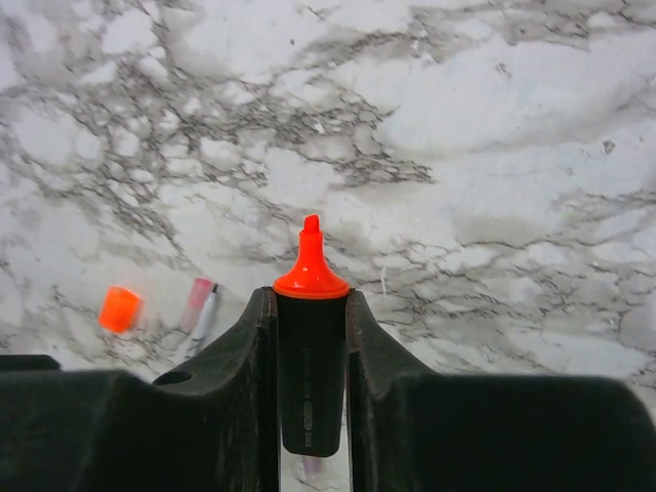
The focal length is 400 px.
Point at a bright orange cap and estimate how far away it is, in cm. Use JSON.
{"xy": [117, 317], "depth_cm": 32.6}
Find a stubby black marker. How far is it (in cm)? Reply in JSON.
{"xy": [311, 294], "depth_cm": 13.5}
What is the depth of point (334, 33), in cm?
29.3
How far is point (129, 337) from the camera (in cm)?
33.5
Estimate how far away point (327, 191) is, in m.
0.291
